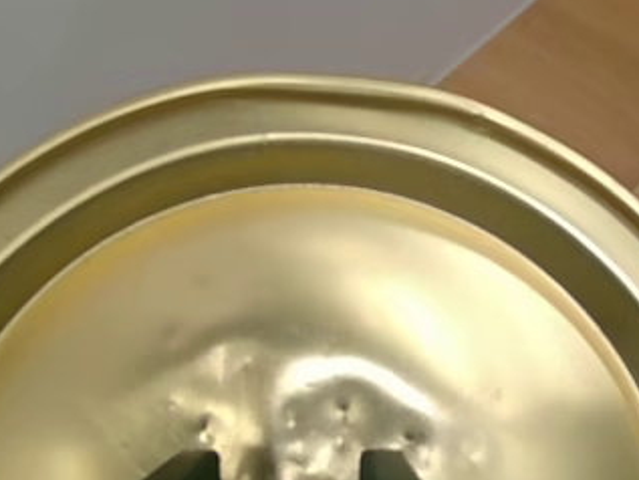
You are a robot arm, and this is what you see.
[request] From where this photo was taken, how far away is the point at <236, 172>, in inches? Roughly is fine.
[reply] 6 in
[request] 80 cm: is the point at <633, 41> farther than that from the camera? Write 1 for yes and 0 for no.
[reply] 0
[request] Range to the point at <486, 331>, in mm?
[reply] 148 mm
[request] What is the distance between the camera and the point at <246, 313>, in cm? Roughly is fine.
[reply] 15 cm
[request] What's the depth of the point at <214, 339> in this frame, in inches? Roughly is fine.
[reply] 6 in
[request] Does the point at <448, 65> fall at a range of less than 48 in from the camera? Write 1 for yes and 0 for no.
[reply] 1
